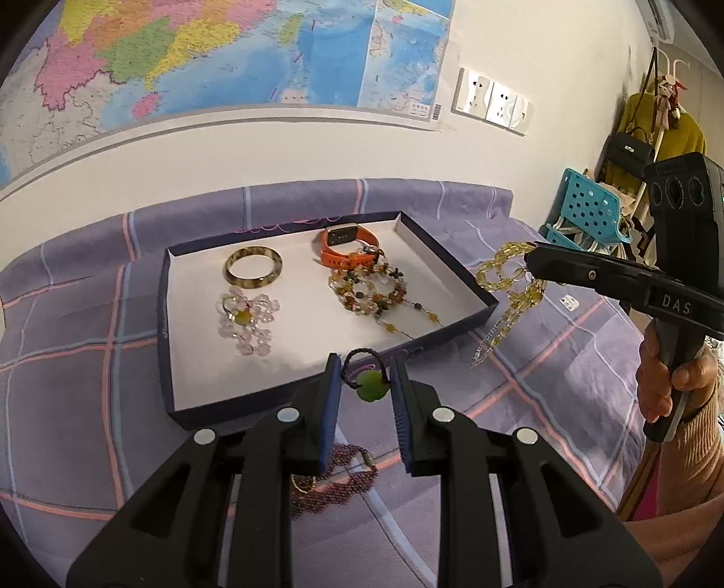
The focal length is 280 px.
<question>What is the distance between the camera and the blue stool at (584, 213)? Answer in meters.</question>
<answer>around 0.665 m</answer>
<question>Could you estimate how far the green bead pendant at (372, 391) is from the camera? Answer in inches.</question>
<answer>around 4.6 in</answer>
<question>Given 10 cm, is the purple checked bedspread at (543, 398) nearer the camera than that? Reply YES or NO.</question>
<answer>NO</answer>
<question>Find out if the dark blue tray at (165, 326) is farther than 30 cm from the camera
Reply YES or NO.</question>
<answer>NO</answer>
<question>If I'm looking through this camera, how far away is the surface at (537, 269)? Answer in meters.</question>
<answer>around 0.134 m</answer>
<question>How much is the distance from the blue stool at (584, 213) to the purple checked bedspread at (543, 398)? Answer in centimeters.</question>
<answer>around 79.2 cm</answer>
